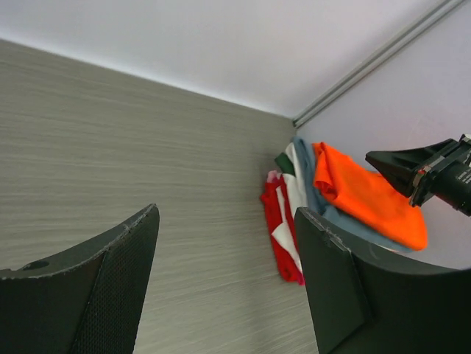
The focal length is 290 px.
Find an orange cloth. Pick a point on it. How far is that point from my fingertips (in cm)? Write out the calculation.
Where the fingertips would meet: at (229, 214), depth ≈ 14.9 cm
Orange cloth: at (360, 192), depth ≈ 52.1 cm
Forward = object depth − fingertip depth = 52.1 − 14.9 = 37.2 cm
Right of the fingertips ≈ 22.9 cm
Down from the fingertips ≈ 0.6 cm
Distance = √(forward² + right² + down²) = √(37.2² + 22.9² + 0.6²) = 43.7 cm
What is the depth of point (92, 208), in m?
0.411
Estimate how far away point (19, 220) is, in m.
0.353
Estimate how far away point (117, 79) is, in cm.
54.0
